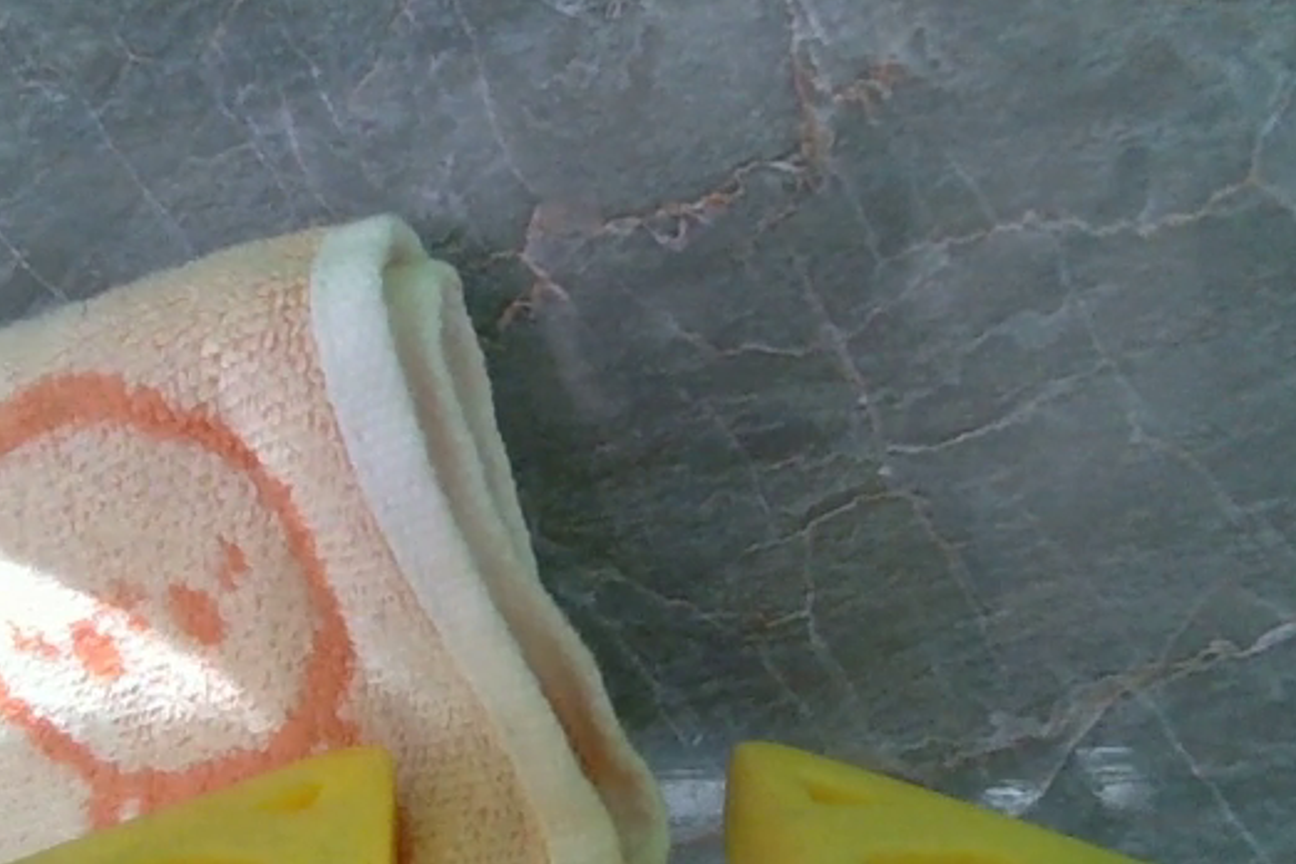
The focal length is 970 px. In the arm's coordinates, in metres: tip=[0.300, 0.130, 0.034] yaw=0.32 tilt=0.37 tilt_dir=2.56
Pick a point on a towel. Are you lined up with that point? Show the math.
Towel: at (184, 537)
Going straight down, the gripper lands at: (560, 788)
Gap right in the image ≈ -0.038 m
Gap up in the image ≈ 0.023 m
Image right, in the arm's axes = (cos(yaw), sin(yaw)) = (cos(0.32), sin(0.32)) = (0.949, 0.315)
Image up, in the arm's axes = (-sin(yaw), cos(yaw)) = (-0.315, 0.949)
Move = gap right × image right + gap up × image up = -0.038 × (0.949, 0.315) + 0.023 × (-0.315, 0.949) = (-0.043, 0.010) m
New position = tip + move = (0.300, 0.130) + (-0.043, 0.010) = (0.257, 0.140) m
Distance to move = √((-0.043)² + 0.010²) = 0.044 m
Lined up (within 0.02 m)? 0.044 ≥ 0.02, so no
